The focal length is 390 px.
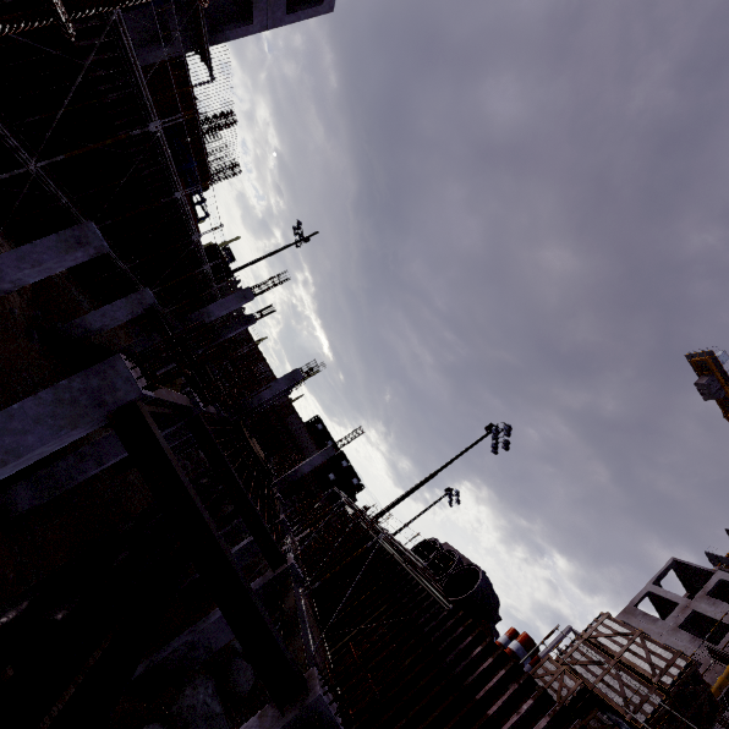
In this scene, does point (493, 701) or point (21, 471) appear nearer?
point (493, 701)

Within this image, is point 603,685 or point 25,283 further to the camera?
point 25,283

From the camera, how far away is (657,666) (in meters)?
8.37

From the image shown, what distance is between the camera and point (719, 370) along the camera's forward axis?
48.6 meters

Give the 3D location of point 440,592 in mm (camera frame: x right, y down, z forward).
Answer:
(2329, 6965, 12087)

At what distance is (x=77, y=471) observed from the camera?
29.3ft

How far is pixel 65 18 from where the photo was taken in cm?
102

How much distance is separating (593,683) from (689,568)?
4117 centimetres

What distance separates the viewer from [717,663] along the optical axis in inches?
1127

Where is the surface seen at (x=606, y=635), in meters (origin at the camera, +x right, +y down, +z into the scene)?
(5.82, 6.54, 9.61)

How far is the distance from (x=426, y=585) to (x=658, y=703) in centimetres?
716

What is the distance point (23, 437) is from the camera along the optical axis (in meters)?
4.62

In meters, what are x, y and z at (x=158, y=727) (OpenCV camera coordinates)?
(-3.83, 6.73, 7.33)

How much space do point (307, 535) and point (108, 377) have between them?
26.9m

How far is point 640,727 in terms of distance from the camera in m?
7.62

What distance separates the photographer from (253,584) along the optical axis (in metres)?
9.88

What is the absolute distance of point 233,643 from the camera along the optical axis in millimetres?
12364

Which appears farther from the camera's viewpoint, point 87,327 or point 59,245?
point 87,327

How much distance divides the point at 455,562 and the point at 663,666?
7.50 m

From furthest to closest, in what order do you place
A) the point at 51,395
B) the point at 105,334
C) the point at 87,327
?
the point at 105,334
the point at 87,327
the point at 51,395

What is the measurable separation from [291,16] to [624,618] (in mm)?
51374

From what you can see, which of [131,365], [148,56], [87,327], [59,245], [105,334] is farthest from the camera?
[105,334]

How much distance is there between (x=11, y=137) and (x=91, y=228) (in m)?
4.08
